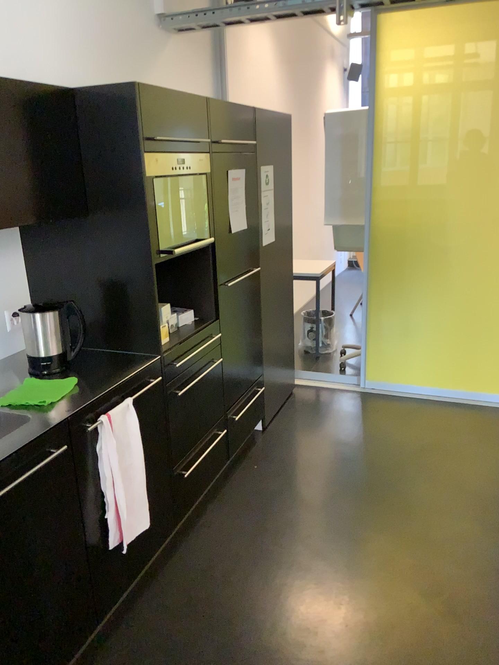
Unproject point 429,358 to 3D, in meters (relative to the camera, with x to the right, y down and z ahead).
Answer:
(1.25, 0.23, 3.81)

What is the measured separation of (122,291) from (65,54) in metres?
1.11

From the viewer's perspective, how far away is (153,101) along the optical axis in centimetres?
200

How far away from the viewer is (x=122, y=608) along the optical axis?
206 centimetres

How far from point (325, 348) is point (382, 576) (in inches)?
95.5

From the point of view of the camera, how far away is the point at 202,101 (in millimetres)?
2389

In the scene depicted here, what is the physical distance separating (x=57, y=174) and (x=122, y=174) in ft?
0.74

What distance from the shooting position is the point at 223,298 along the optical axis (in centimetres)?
272

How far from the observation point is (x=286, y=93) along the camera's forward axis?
173 inches

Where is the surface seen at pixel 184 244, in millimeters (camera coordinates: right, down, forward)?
(-273, -346, 2355)

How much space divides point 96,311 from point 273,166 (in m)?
1.50

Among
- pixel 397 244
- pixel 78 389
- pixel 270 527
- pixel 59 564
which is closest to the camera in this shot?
pixel 59 564

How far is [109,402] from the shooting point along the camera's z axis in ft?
6.14

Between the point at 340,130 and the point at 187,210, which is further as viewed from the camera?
the point at 340,130

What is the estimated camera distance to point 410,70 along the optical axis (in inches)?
132

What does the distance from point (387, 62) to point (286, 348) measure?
191 cm

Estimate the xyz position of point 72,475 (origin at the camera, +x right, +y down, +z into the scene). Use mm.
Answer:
(-540, 462, 1694)

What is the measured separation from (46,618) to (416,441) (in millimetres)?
2240

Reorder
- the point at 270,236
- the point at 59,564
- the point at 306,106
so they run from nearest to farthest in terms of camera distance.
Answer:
the point at 59,564, the point at 270,236, the point at 306,106

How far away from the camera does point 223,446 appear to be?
112 inches

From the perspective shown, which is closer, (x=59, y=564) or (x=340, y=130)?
(x=59, y=564)

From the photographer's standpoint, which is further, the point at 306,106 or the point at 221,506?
the point at 306,106

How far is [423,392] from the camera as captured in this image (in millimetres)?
3857
